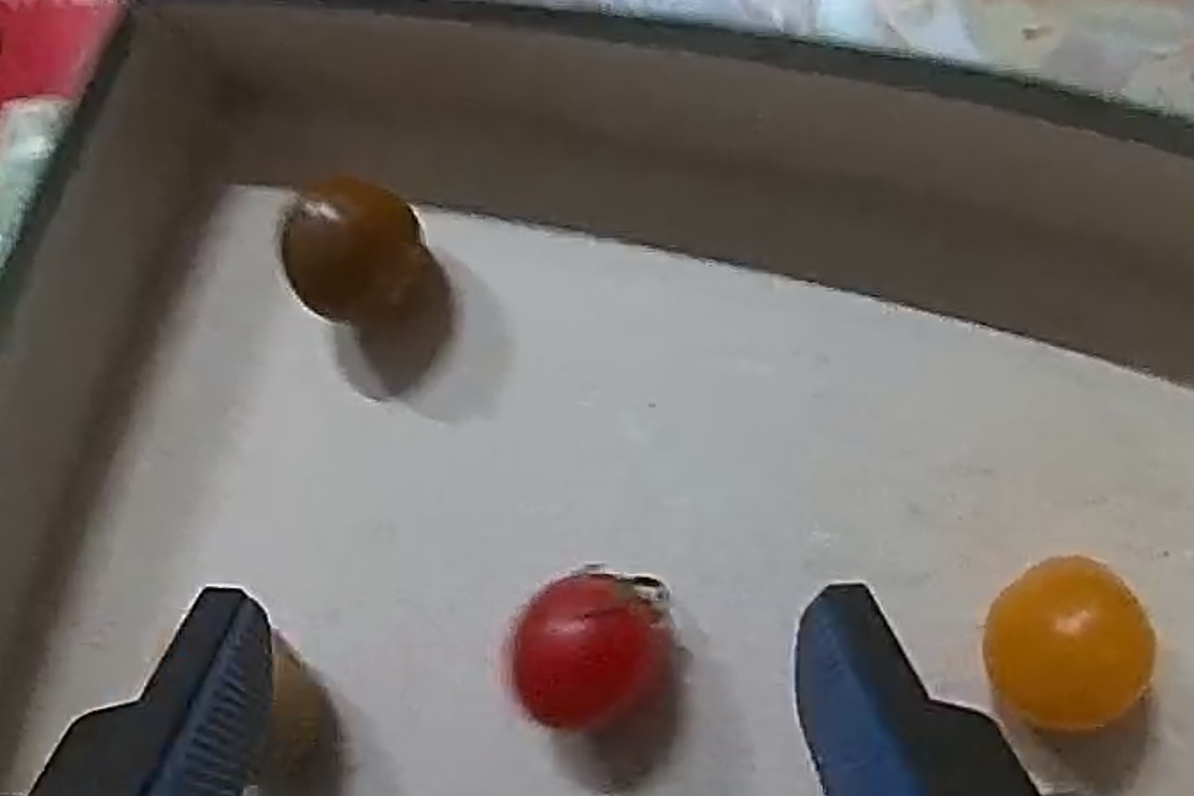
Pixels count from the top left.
Turn this picture upside down. Is the red cherry tomato seen at x=590, y=642 then on the right or left of the orange tomato seen at x=1065, y=642?
Right
If tape were laid horizontally from the left edge of the picture, which would it reach only using more tape, the red cherry tomato seen at x=590, y=642 or the orange tomato seen at x=1065, y=642?
The orange tomato
